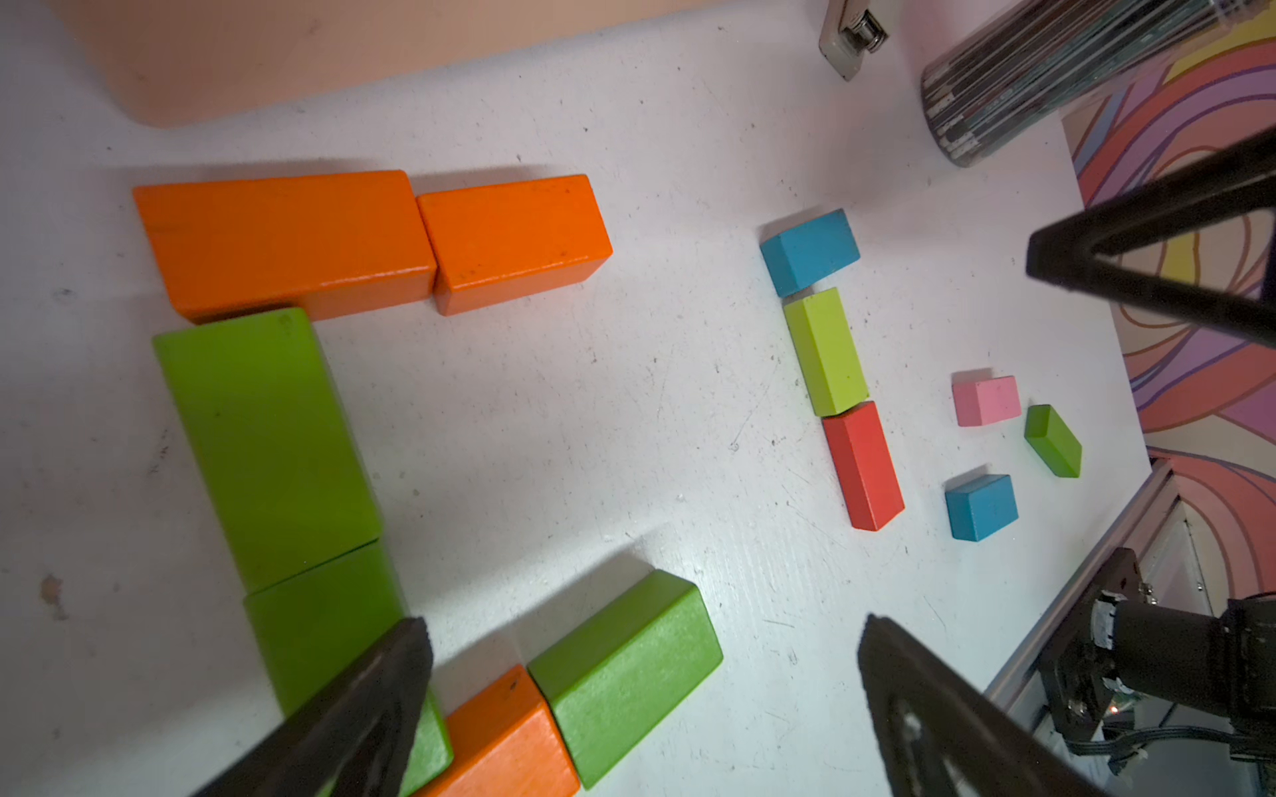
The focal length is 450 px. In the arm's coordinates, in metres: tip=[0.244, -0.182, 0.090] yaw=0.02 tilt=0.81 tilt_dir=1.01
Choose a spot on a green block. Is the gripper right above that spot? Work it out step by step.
Green block: pixel (640, 654)
Spot straight below the gripper: (535, 577)
Gap right in the image ≈ 0.028 m
Gap up in the image ≈ -0.021 m
Image right, in the arm's axes = (cos(yaw), sin(yaw)) = (cos(0.02), sin(0.02)) = (1.000, 0.020)
Image up, in the arm's axes = (-sin(yaw), cos(yaw)) = (-0.020, 1.000)
Move = gap right × image right + gap up × image up = 0.028 × (1.000, 0.020) + (-0.021) × (-0.020, 1.000) = (0.028, -0.020) m
Goal = tip + move = (0.244, -0.182) + (0.028, -0.020) = (0.272, -0.202) m
Length of the move = √(0.028² + (-0.020)²) = 0.034 m
Lined up (within 0.02 m)? 0.034 ≥ 0.02, so no
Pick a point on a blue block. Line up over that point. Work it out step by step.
Blue block: pixel (808, 250)
Spot straight below the gripper: (535, 577)
Gap right in the image ≈ 0.132 m
Gap up in the image ≈ 0.140 m
Image right, in the arm's axes = (cos(yaw), sin(yaw)) = (cos(0.02), sin(0.02)) = (1.000, 0.020)
Image up, in the arm's axes = (-sin(yaw), cos(yaw)) = (-0.020, 1.000)
Move = gap right × image right + gap up × image up = 0.132 × (1.000, 0.020) + 0.140 × (-0.020, 1.000) = (0.129, 0.143) m
Goal = tip + move = (0.244, -0.182) + (0.129, 0.143) = (0.373, -0.039) m
Length of the move = √(0.129² + 0.143²) = 0.193 m
Already lined up (within 0.02 m)? 0.193 ≥ 0.02, so no
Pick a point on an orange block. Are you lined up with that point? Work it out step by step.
Orange block: pixel (321, 244)
Spot straight below the gripper: (535, 577)
Gap right in the image ≈ -0.069 m
Gap up in the image ≈ 0.088 m
Image right, in the arm's axes = (cos(yaw), sin(yaw)) = (cos(0.02), sin(0.02)) = (1.000, 0.020)
Image up, in the arm's axes = (-sin(yaw), cos(yaw)) = (-0.020, 1.000)
Move = gap right × image right + gap up × image up = -0.069 × (1.000, 0.020) + 0.088 × (-0.020, 1.000) = (-0.071, 0.087) m
Goal = tip + move = (0.244, -0.182) + (-0.071, 0.087) = (0.173, -0.095) m
Length of the move = √((-0.071)² + 0.087²) = 0.112 m
Lined up (within 0.02 m)? 0.112 ≥ 0.02, so no
